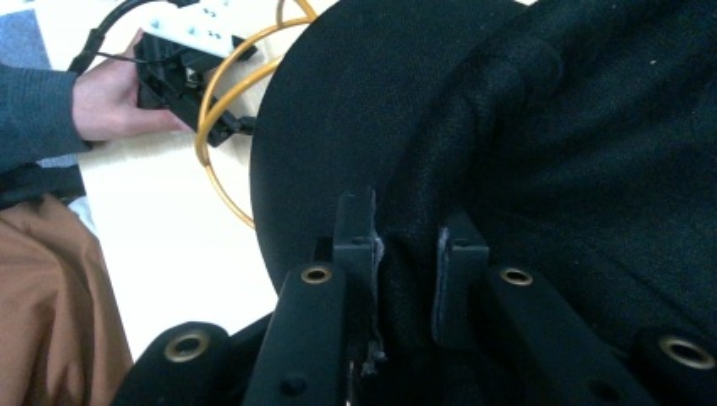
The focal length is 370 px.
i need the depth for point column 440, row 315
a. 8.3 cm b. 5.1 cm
a.
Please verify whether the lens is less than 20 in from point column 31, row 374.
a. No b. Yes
b.
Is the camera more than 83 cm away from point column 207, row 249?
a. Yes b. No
b.
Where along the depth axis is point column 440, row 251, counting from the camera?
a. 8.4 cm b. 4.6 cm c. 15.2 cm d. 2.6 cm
a.
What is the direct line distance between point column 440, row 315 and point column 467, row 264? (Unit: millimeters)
14 mm.
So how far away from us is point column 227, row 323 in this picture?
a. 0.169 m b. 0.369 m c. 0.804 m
b.
